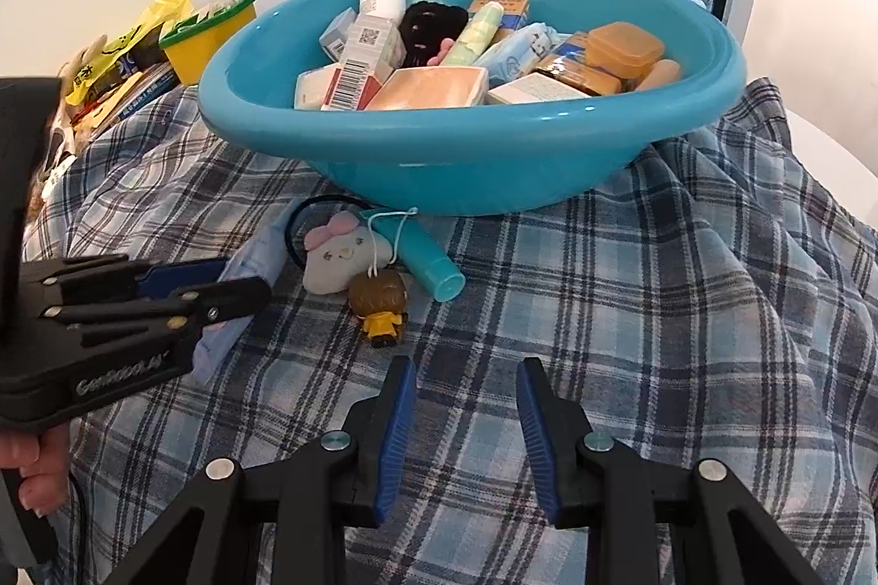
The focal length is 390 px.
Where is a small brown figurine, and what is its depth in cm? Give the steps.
Position in the image: (376, 300)
Edge pixels: (373, 276), (386, 347)
Apparent size = √((386 − 373)² + (347 − 276)²) = 72 px
Real size ≈ 3.2 cm
Distance from the camera = focal length × real size / apparent size = 390 × 3.2 / 72 = 17.3 cm
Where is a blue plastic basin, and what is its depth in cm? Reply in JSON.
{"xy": [517, 157], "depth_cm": 11.1}
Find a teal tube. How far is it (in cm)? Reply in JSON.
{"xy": [425, 260], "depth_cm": 18.3}
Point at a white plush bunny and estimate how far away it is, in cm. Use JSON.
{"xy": [337, 248], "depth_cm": 18.1}
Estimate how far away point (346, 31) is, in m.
0.255
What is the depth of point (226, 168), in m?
0.248
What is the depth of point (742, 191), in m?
0.176
